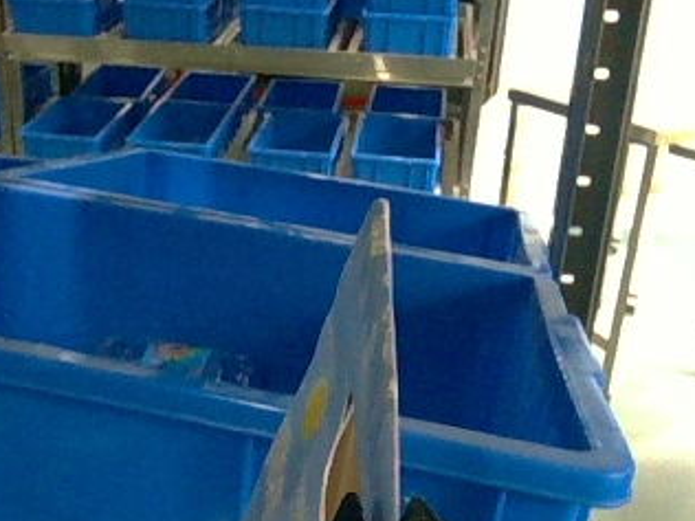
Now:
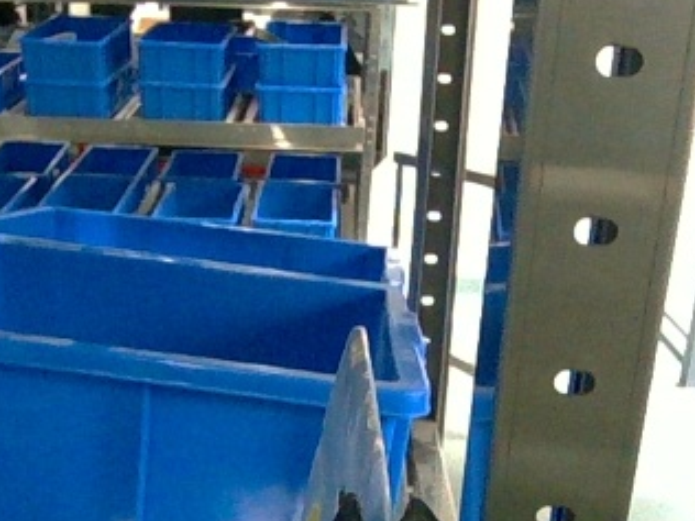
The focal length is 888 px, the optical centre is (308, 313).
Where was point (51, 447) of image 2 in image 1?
[125, 499]
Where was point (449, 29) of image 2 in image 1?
out of view
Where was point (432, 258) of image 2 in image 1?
[577, 229]
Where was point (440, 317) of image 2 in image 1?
[585, 299]
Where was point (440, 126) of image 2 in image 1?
[601, 73]
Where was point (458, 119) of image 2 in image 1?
[628, 67]
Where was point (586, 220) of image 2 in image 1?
out of view
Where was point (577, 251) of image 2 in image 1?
out of view
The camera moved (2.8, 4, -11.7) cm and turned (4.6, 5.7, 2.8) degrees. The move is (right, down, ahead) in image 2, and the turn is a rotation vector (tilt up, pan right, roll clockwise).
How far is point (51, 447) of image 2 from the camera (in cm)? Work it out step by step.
Same point in image 1: (125, 499)
Lens distortion: small
Corrected for the turn = (125, 499) rotated by (-4.6, -5.7, -2.8) degrees = (37, 592)
Shift in y = 592 - 447 = 145 px
Pixels from centre = 592 - 313 = 279 px
Depth = (focal length * move down - pixels from centre * move ahead) / shift = (888 * 4 - 279 * (-11.7)) / 145 = (3552 - (-3264.3)) / 145 = 6816.3 / 145 = 47.0 cm
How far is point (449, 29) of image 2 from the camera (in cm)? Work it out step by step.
Same point in image 1: out of view, so can't triangulate
Depth: about 86.1 cm
